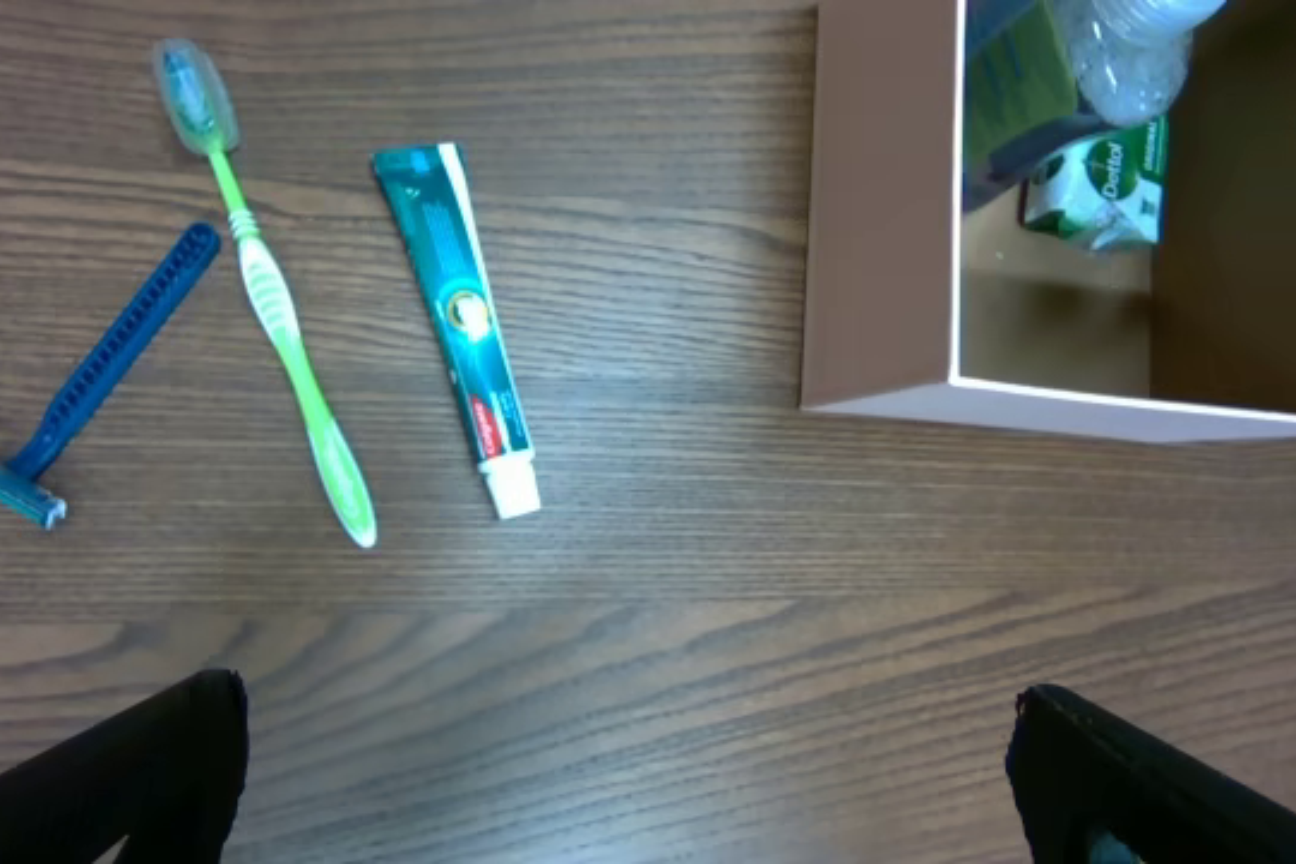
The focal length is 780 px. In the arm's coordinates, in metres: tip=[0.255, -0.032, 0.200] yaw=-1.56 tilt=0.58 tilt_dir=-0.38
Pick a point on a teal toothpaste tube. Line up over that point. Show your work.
Teal toothpaste tube: at (421, 171)
Going straight down, the gripper lands at: (499, 561)
Error right in the image ≈ -0.032 m
Error up in the image ≈ 0.146 m
Image right, in the arm's axes = (cos(yaw), sin(yaw)) = (cos(-1.56), sin(-1.56)) = (0.011, -1.000)
Image up, in the arm's axes = (-sin(yaw), cos(yaw)) = (1.000, 0.011)
Move = error right * image right + error up * image up = -0.032 * (0.011, -1.000) + 0.146 * (1.000, 0.011) = (0.146, 0.034) m
Goal = tip + move = (0.255, -0.032) + (0.146, 0.034) = (0.401, 0.002) m
Length of the move = sqrt(0.146^2 + 0.034^2) = 0.150 m
Lined up before the move (within 0.02 m)? 0.150 >= 0.02, so no
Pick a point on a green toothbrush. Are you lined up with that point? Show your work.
Green toothbrush: at (195, 99)
Going straight down, the gripper lands at: (499, 561)
Error right in the image ≈ -0.107 m
Error up in the image ≈ 0.159 m
Image right, in the arm's axes = (cos(yaw), sin(yaw)) = (cos(-1.56), sin(-1.56)) = (0.011, -1.000)
Image up, in the arm's axes = (-sin(yaw), cos(yaw)) = (1.000, 0.011)
Move = error right * image right + error up * image up = -0.107 * (0.011, -1.000) + 0.159 * (1.000, 0.011) = (0.158, 0.109) m
Goal = tip + move = (0.255, -0.032) + (0.158, 0.109) = (0.413, 0.077) m
Length of the move = sqrt(0.158^2 + 0.109^2) = 0.192 m
Lined up (within 0.02 m)? 0.192 >= 0.02, so no
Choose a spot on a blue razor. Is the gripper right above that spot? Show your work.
Blue razor: at (3, 481)
Going straight down, the gripper lands at: (499, 561)
Error right in the image ≈ -0.160 m
Error up in the image ≈ 0.029 m
Image right, in the arm's axes = (cos(yaw), sin(yaw)) = (cos(-1.56), sin(-1.56)) = (0.011, -1.000)
Image up, in the arm's axes = (-sin(yaw), cos(yaw)) = (1.000, 0.011)
Move = error right * image right + error up * image up = -0.160 * (0.011, -1.000) + 0.029 * (1.000, 0.011) = (0.027, 0.160) m
Goal = tip + move = (0.255, -0.032) + (0.027, 0.160) = (0.282, 0.128) m
Length of the move = sqrt(0.027^2 + 0.160^2) = 0.162 m
Lined up (within 0.02 m)? 0.162 >= 0.02, so no
